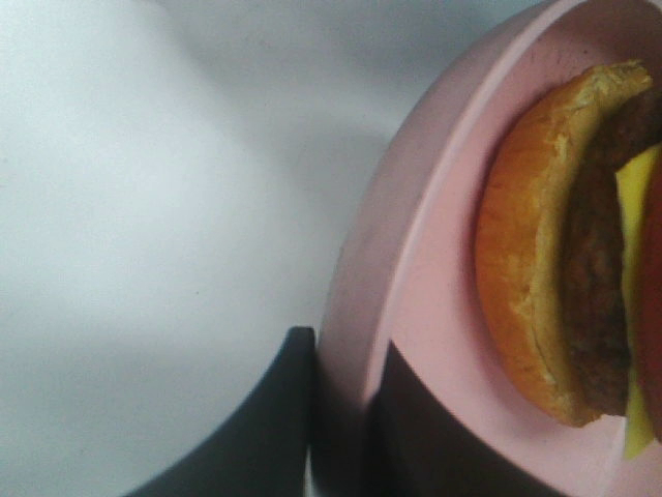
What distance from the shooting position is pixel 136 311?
0.221m

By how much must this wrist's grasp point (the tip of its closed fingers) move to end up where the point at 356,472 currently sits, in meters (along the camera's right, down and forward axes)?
(0.004, 0.008, -0.036)

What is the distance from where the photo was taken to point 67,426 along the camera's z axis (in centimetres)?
21.3

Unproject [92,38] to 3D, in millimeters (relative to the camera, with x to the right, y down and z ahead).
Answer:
(-90, -71, 196)

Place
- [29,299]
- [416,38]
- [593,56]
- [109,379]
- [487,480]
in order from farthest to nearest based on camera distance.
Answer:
[416,38] → [109,379] → [29,299] → [593,56] → [487,480]

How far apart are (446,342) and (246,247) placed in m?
0.132

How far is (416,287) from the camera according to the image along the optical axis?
0.128 meters

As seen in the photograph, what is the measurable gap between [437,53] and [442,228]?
0.625 ft

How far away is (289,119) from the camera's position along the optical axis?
247 mm

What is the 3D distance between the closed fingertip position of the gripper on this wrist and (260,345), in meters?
0.145

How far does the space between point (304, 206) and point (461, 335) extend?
0.136 m

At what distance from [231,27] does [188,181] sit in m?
0.069

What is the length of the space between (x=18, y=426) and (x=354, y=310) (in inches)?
7.11

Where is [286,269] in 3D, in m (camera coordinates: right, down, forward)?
(-0.023, 0.020, 0.259)

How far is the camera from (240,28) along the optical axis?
0.227 m

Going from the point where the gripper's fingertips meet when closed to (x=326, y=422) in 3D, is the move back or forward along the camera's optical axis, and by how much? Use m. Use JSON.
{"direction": "back", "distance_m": 0.030}

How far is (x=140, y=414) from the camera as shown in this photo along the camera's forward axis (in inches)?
9.03

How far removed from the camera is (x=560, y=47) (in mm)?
134

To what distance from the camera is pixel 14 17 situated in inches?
7.14

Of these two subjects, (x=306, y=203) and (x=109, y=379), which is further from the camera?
(x=306, y=203)

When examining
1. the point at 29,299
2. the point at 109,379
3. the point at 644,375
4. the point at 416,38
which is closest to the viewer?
the point at 644,375

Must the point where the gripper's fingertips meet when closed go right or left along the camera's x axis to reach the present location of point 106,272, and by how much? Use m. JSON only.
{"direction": "left", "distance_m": 0.092}

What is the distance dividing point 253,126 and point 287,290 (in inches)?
3.26

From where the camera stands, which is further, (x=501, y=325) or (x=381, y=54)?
(x=381, y=54)

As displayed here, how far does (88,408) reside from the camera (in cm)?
21.6

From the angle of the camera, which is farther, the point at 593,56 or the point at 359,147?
the point at 359,147

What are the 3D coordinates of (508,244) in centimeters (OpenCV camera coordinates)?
(4.4, 0.4, 13.0)
